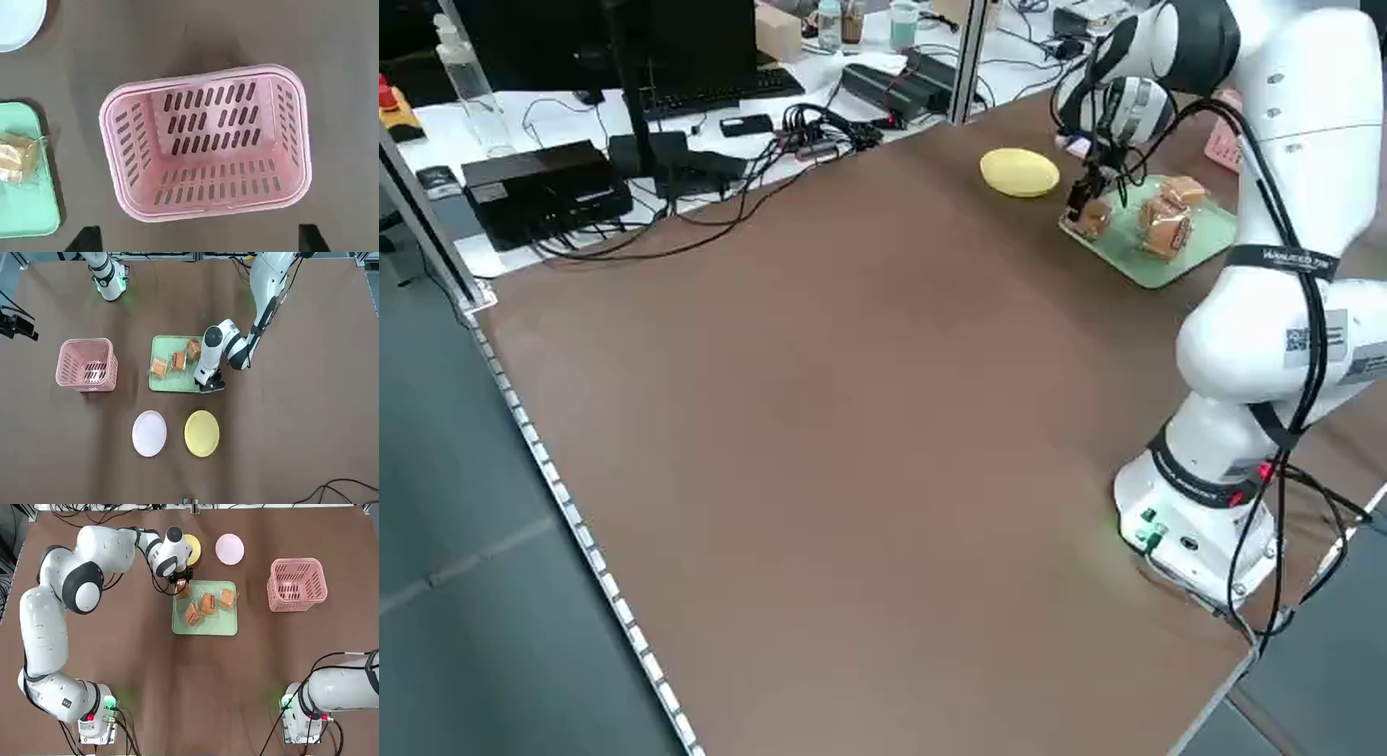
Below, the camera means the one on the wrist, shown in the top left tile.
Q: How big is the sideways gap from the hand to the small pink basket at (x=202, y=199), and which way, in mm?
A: The horizontal offset in the image from the tool tip to the small pink basket at (x=202, y=199) is 22 mm left.
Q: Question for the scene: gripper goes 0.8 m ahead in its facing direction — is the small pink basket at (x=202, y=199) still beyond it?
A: No.
